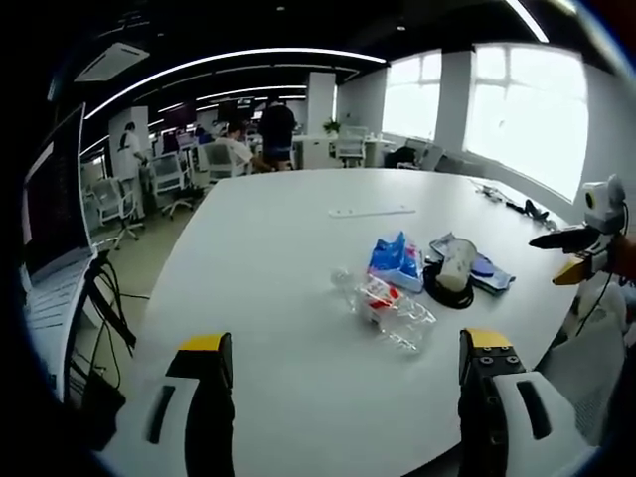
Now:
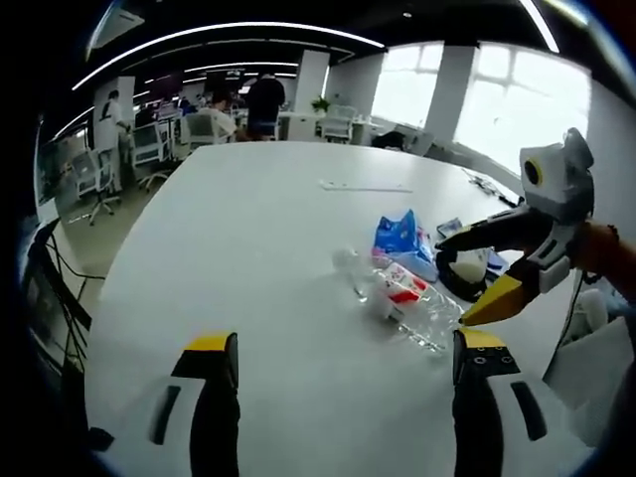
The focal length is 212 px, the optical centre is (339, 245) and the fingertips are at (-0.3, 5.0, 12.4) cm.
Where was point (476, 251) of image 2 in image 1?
[456, 263]
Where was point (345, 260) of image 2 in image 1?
[339, 279]
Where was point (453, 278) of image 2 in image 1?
[439, 288]
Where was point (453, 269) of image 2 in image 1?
[438, 281]
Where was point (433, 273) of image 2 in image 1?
[419, 285]
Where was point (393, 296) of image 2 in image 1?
[371, 304]
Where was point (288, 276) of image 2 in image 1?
[296, 293]
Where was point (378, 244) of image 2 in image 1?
[372, 264]
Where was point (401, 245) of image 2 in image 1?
[391, 263]
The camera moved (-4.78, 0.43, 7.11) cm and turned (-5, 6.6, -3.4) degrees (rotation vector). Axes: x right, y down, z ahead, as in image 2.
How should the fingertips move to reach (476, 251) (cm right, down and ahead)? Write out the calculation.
Match in image 1: (456, 263)
Lens distortion: too large to triangulate
Depth by eye: about 27.5 cm
Right of the camera: about 21.1 cm
Down from the camera: about 1.0 cm
Offset = (right, down, depth) - fingertips = (21.1, 1.0, 27.5) - (-0.3, 5.0, 12.4) = (21.4, -4.0, 15.1) cm
Between the fingers? no
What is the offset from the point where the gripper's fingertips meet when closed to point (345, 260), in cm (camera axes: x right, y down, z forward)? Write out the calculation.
Match in image 1: (339, 279)
Lens distortion: small
With the camera's turn undone = (339, 279) rotated by (5, -6.6, 3.4) degrees = (313, 260)
Parallax in x = 313 - 345 = -32 px
Pixels from centre = 313 - 339 = -26 px
Depth = (focal length * move right - pixels from centre * move ahead) / parallax = (212 * (-4.78) - (-26) * 7.11) / (-32) = (-1013.36 - (-184.86)) / (-32) = -828.5 / (-32) = 25.9 cm
Right of the camera = (x - centre x) * depth / focal length = (345 - 339) * 25.9 / 212 = 0.7 cm
Down from the camera = (y - centre y) * depth / focal length = (260 - 245) * 25.9 / 212 = 1.8 cm
Offset = (right, down, depth) - fingertips = (0.7, 1.8, 25.9) - (-0.3, 5.0, 12.4) = (1.0, -3.2, 13.5) cm
Between the fingers? no
